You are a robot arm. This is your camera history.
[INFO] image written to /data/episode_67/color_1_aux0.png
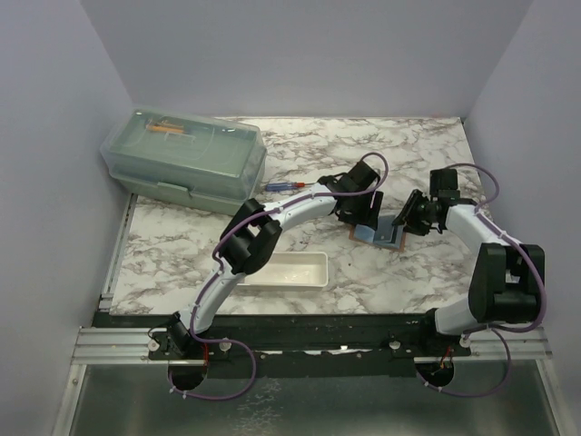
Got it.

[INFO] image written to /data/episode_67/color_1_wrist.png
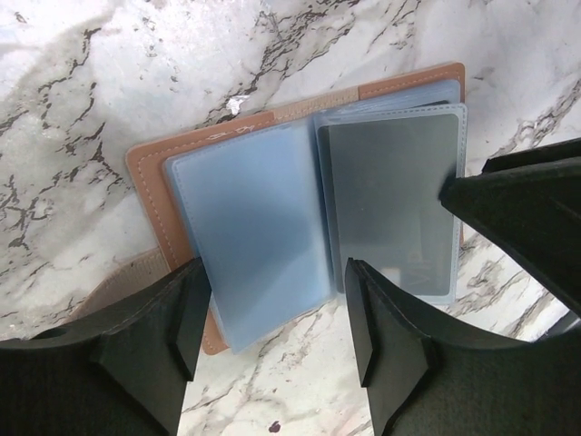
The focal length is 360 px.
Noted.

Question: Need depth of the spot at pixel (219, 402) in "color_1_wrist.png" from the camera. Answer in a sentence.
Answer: The camera is 190 mm from the spot at pixel (219, 402) in "color_1_wrist.png".

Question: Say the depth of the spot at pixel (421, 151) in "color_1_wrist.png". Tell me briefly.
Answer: Roughly 140 mm.

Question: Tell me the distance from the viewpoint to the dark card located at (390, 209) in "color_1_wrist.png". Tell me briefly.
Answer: Looks like 153 mm.

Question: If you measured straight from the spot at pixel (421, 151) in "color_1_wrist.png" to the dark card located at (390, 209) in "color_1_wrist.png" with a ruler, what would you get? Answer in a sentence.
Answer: That's roughly 27 mm.

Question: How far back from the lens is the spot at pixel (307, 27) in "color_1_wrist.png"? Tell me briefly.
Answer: Estimated at 141 mm.

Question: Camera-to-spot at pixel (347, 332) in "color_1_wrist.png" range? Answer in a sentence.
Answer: It's about 212 mm away.

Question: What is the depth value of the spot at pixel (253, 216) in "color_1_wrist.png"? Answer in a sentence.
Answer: The spot at pixel (253, 216) in "color_1_wrist.png" sits about 146 mm away.

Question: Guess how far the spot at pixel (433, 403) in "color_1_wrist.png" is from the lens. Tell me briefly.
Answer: 62 mm, roughly.

